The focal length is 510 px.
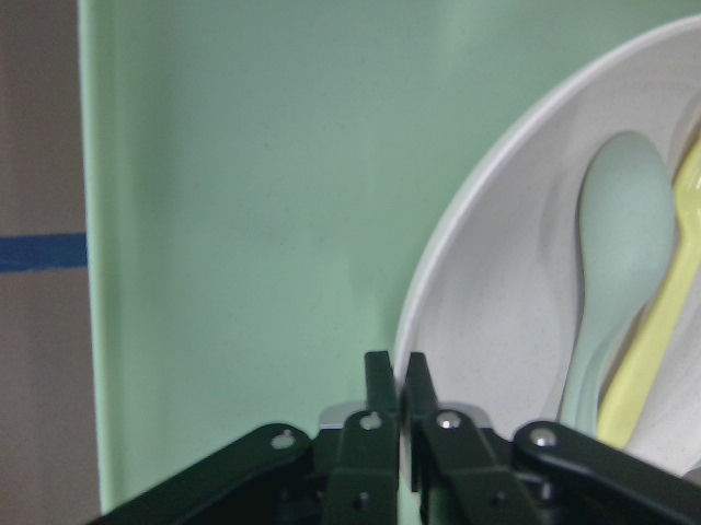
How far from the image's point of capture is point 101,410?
0.163 metres

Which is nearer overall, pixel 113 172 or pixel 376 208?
pixel 113 172

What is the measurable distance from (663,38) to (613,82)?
0.69 inches

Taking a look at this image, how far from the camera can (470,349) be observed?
0.173 m

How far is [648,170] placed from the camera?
0.530 ft

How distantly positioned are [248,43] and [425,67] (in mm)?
60

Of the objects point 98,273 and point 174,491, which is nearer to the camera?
point 174,491

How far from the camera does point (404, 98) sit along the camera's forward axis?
17.4cm

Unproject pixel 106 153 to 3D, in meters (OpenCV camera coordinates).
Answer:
(-0.071, -0.030, 0.143)

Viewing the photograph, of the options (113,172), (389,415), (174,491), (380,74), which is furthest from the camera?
(380,74)

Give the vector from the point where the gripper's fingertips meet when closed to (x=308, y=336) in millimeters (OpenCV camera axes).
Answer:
(-30, -11, 26)

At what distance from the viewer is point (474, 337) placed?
172 mm

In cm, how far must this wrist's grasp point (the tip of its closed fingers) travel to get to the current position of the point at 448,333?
2.4

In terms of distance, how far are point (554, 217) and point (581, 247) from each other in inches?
0.66

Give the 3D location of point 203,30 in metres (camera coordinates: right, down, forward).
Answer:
(-0.044, -0.065, 0.144)

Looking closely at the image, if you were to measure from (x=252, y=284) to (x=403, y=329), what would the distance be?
57 millimetres

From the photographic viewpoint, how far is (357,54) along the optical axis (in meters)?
0.164

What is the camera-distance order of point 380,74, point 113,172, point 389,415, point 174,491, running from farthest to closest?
point 380,74 > point 113,172 > point 389,415 > point 174,491

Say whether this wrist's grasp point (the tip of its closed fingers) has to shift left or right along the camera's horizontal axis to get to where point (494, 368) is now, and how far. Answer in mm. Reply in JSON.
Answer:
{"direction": "right", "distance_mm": 36}

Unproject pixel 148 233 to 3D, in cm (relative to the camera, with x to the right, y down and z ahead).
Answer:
(-6.3, -0.8, 15.3)

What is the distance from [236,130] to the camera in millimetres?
155

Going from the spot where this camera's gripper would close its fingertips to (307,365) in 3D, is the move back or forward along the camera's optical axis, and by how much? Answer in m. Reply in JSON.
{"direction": "forward", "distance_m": 0.029}

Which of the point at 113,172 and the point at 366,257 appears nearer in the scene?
the point at 113,172

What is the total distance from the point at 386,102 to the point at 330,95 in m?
0.020

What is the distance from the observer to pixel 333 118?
0.545 ft

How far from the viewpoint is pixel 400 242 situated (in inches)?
7.50
